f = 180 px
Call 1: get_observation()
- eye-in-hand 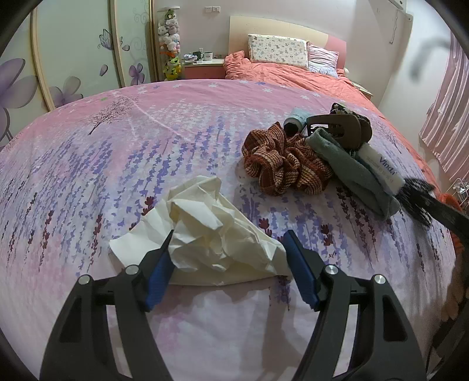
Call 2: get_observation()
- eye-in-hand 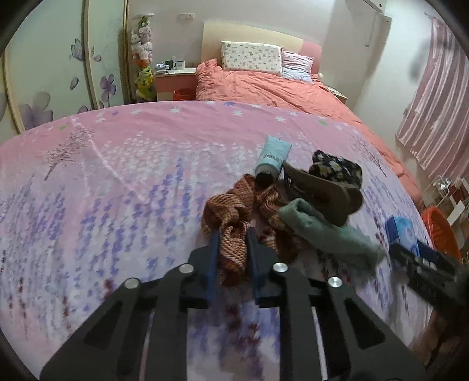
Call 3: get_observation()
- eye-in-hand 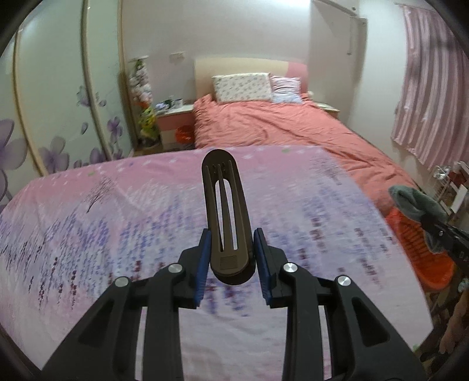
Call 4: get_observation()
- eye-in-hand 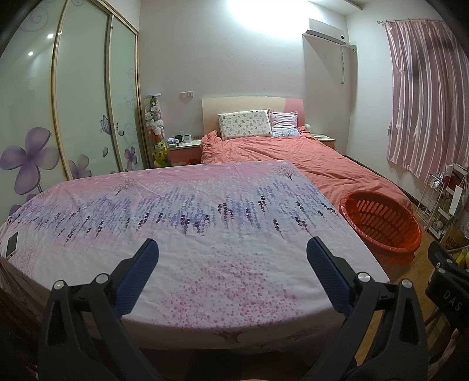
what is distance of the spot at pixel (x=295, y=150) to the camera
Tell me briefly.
1.720 m from the camera.
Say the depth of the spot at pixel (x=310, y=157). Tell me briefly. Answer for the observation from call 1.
0.144 m, roughly.
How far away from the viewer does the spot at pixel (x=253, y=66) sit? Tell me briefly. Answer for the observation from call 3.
Roughly 1.775 m from the viewpoint.
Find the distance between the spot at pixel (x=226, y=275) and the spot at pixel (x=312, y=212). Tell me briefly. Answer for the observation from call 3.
Around 0.254 m.
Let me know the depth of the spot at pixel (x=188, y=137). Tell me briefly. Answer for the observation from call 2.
Looks like 0.231 m.
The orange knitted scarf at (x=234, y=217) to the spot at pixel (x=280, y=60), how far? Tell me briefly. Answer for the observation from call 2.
2.082 m
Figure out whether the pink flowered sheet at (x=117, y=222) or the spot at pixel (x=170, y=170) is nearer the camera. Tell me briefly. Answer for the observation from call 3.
It looks like the pink flowered sheet at (x=117, y=222) is nearer.
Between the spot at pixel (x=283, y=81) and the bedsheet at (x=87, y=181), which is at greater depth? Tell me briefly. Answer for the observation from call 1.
The spot at pixel (x=283, y=81) is further away.
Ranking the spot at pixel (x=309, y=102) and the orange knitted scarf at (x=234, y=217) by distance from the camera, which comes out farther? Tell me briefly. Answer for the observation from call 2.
The spot at pixel (x=309, y=102) sits farther back.
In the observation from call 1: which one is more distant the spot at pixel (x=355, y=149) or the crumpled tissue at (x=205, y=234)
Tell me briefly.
The spot at pixel (x=355, y=149), by depth.
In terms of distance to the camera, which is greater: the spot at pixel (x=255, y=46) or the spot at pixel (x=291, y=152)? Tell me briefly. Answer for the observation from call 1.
The spot at pixel (x=255, y=46).
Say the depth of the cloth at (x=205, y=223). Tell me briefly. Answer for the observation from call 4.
Looks like 0.362 m.
